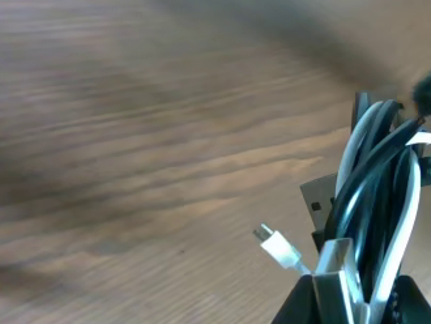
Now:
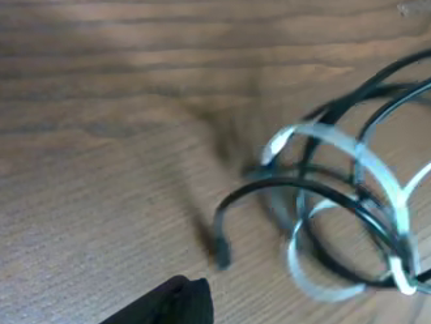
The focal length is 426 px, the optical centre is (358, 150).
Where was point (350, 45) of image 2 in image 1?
[316, 137]
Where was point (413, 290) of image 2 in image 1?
out of view
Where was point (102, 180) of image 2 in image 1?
[104, 293]
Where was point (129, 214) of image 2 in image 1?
[130, 320]
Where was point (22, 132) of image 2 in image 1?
[36, 262]
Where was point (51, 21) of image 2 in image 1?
[56, 165]
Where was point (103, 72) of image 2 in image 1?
[101, 199]
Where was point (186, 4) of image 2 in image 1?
[167, 130]
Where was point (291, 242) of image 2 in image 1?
out of view
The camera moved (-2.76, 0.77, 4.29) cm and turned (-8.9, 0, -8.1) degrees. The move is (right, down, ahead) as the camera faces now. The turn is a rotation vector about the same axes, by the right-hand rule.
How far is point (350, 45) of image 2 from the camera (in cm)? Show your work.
Same point in image 1: (316, 137)
Lens distortion: small
With the camera's turn undone = (316, 137) rotated by (8.9, 0, 8.1) degrees = (322, 64)
Shift in x = 322 − 350 = -28 px
Pixels from centre = 322 − 358 = -36 px
Depth = (focal length × move right − pixels from centre × move ahead) / shift = (426 × (-2.76) − (-36) × 4.29) / (-28) = (-1175.76 − (-154.44)) / (-28) = -1021.32 / (-28) = 36.5 cm
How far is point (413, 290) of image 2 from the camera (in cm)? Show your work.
Same point in image 1: out of view, so can't triangulate
Estimated depth ≈ 35.2 cm
